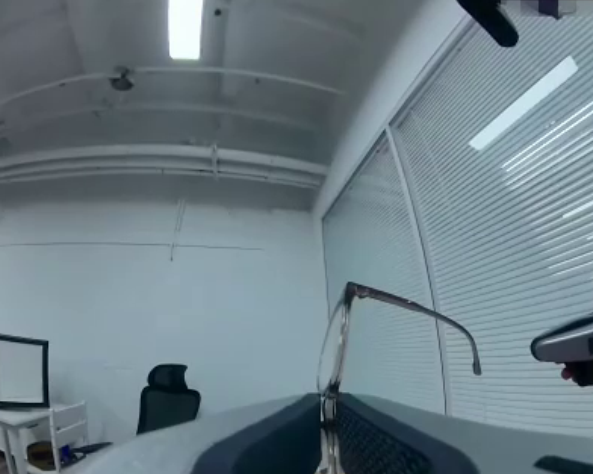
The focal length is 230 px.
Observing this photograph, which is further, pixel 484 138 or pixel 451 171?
pixel 451 171

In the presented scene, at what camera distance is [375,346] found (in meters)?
1.095

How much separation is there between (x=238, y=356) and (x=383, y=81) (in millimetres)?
2308

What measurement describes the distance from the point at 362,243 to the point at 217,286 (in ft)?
4.340

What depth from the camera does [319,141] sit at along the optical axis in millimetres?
2511

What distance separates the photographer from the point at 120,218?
204.7 centimetres

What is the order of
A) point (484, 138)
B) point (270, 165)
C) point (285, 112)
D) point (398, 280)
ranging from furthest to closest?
point (285, 112)
point (270, 165)
point (398, 280)
point (484, 138)

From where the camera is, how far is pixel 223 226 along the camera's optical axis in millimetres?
2265

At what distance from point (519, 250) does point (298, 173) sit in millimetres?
1909

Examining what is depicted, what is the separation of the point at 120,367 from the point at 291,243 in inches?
75.78

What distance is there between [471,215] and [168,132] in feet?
9.697

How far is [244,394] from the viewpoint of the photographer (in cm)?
159.1

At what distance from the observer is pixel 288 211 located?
251.4 centimetres

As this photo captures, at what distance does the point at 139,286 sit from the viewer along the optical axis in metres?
1.810

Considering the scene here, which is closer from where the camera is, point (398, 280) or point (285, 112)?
point (398, 280)

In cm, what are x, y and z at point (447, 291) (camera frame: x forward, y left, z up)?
(72.8, -56.7, -18.9)

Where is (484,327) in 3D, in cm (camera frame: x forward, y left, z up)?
(54.4, -60.5, -27.0)

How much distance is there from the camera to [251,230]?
230.9cm

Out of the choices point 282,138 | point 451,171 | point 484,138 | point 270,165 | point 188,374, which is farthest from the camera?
point 282,138

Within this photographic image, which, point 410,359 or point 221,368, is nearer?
point 410,359

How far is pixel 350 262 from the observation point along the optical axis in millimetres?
1540

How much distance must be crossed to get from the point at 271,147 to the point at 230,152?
88.7 cm

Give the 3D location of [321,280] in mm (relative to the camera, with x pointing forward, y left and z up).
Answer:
(2151, -238, -420)
